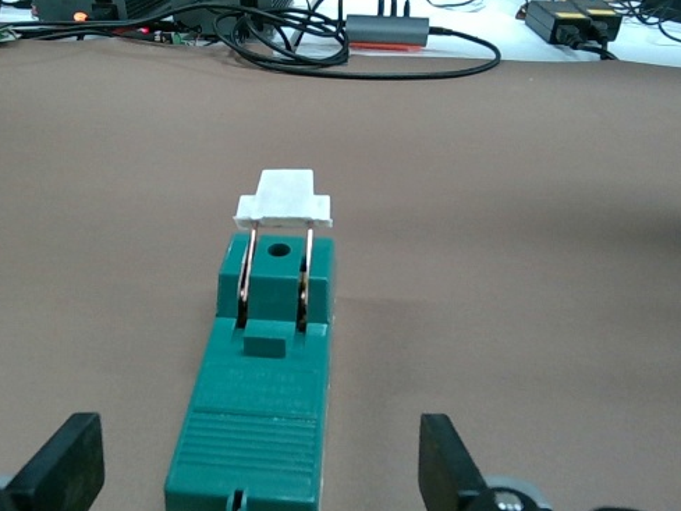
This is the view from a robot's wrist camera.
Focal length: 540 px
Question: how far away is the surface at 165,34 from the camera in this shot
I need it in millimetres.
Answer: Roughly 597 millimeters from the viewpoint.

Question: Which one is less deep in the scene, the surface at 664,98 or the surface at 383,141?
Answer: The surface at 383,141.

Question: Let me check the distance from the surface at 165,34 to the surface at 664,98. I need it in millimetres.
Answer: My estimate is 512 millimeters.

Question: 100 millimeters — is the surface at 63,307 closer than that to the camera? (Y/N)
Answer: N

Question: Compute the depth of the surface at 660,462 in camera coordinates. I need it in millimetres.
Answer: It's roughly 197 millimeters from the lens.

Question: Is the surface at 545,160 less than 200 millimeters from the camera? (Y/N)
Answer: N

